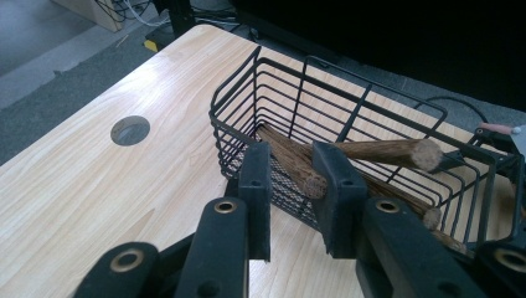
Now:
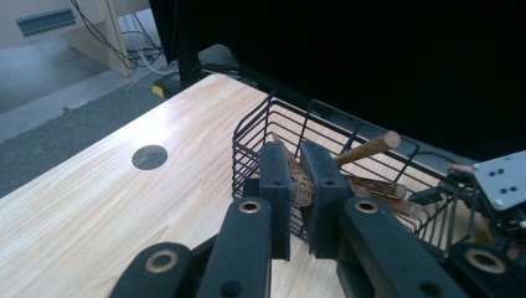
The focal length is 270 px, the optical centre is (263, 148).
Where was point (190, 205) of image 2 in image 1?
[177, 184]
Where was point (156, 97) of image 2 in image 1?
[150, 52]
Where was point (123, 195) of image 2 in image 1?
[103, 176]
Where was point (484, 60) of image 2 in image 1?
out of view
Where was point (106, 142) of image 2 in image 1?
[80, 115]
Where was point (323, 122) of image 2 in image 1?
[322, 84]
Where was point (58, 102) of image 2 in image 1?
[48, 65]
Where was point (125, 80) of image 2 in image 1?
[115, 35]
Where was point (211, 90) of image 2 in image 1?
[197, 44]
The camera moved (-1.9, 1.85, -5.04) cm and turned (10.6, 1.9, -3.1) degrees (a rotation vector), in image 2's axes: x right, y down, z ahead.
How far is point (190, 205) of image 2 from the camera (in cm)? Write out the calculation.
Same point in image 1: (177, 184)
Lens distortion: small
Corrected for the turn = (177, 184) rotated by (-10.6, -1.9, 3.1) degrees = (160, 232)
Parallax in x = 160 - 190 = -30 px
Pixels from centre = 160 - 263 = -103 px
Depth = (focal length × move right - pixels from centre × move ahead) / parallax = (270 × (-1.9) - (-103) × (-5.04)) / (-30) = (-513 - 519.12) / (-30) = -1032.12 / (-30) = 34.4 cm
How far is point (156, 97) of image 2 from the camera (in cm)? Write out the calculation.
Same point in image 1: (150, 52)
Lens distortion: small
Corrected for the turn = (150, 52) rotated by (-10.6, -1.9, 3.1) degrees = (149, 99)
Parallax in x = 149 - 156 = -7 px, too small to triangulate
Depth ≈ 145.0 cm
